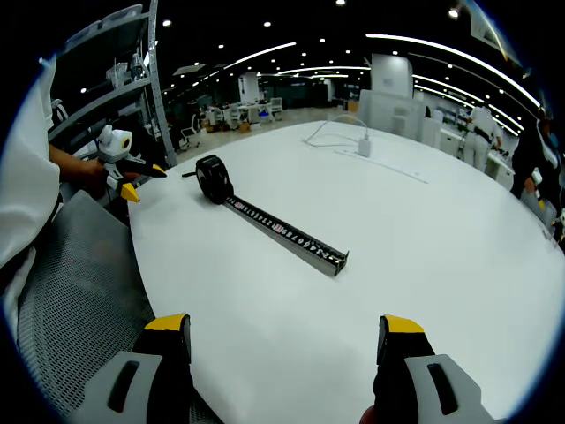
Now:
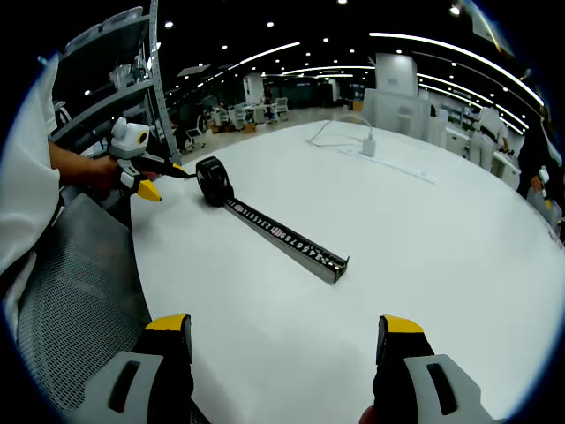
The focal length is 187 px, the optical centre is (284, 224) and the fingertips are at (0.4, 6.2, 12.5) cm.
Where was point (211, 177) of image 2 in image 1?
[211, 174]
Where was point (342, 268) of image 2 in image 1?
[342, 262]
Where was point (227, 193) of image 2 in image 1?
[227, 191]
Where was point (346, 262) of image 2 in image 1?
[345, 256]
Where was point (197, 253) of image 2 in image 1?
[198, 249]
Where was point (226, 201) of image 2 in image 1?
[226, 199]
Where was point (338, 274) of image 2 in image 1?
[338, 267]
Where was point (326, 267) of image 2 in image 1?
[327, 261]
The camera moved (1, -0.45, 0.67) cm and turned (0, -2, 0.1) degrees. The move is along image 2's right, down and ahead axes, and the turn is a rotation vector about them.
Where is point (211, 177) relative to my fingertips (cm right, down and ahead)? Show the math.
Match in image 1: (211, 174)
Lens distortion: small
With the camera's turn undone = (211, 174) rotated by (0, 2, -0.1) degrees = (218, 175)
Disparity in x = 218 − 211 = 7 px, too small to triangulate
Estimated depth ≈ 30.6 cm
Right of the camera ≈ -13.0 cm
Down from the camera ≈ -8.4 cm
Offset = (right, down, depth) − fingertips = (-13.0, -8.4, 30.6) − (0.4, 6.2, 12.5) = (-13.4, -14.6, 18.1) cm
Between the fingers? no
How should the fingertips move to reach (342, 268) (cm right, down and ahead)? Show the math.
Match in image 1: (342, 262)
Lens distortion: small
With the camera's turn undone = (342, 262) rotated by (0, 2, -0.1) degrees = (349, 262)
Disparity in x = 349 − 342 = 7 px, too small to triangulate
Estimated depth ≈ 19.0 cm
Right of the camera ≈ 6.1 cm
Down from the camera ≈ 4.8 cm
Offset = (right, down, depth) − fingertips = (6.1, 4.8, 19.0) − (0.4, 6.2, 12.5) = (5.7, -1.4, 6.5) cm
Between the fingers? no
